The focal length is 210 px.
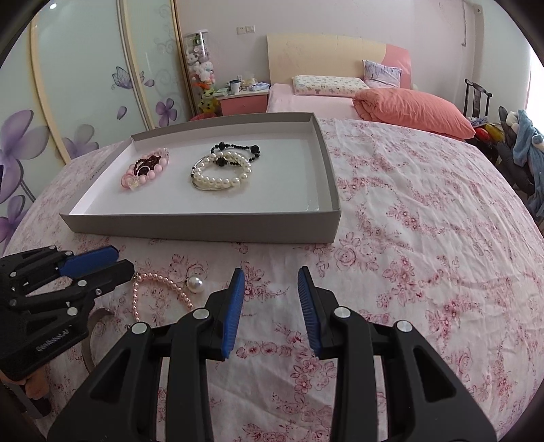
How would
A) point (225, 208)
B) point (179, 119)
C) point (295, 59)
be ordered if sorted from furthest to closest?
point (179, 119) → point (295, 59) → point (225, 208)

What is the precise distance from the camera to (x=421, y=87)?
156.0cm

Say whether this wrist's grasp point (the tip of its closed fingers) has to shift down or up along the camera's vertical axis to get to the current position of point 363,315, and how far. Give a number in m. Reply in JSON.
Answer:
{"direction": "down", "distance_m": 0.025}

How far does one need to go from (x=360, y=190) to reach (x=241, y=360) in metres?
0.184

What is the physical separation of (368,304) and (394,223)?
8.3 cm

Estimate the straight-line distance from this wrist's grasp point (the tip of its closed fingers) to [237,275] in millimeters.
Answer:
28

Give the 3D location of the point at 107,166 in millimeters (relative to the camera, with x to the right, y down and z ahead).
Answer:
(-267, -89, 256)

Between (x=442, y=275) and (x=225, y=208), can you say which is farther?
(x=225, y=208)

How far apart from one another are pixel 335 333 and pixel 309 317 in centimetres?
1.9

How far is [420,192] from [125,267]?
29.3 cm

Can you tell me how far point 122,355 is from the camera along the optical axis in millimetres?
49

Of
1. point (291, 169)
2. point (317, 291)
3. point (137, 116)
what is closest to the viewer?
point (317, 291)

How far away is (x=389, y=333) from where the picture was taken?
0.067 m

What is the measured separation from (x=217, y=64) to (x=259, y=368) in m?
2.361

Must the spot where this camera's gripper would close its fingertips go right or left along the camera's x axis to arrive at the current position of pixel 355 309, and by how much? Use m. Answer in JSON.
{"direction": "right", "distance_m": 0.054}

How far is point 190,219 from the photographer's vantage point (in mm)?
143

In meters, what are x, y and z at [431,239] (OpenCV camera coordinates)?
(0.145, 0.017, 0.149)

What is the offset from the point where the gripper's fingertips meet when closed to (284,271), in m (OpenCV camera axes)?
(0.008, -0.001, 0.016)

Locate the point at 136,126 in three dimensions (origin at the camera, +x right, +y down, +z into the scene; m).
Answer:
(-0.985, -0.688, 1.188)

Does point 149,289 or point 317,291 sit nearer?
point 317,291

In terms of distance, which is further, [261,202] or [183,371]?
[261,202]

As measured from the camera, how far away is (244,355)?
107mm

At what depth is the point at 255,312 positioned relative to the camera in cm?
12.6

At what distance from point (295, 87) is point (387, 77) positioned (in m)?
0.955

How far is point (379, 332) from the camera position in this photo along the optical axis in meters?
0.070

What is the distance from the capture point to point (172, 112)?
1606 millimetres

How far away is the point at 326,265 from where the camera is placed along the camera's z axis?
145 mm
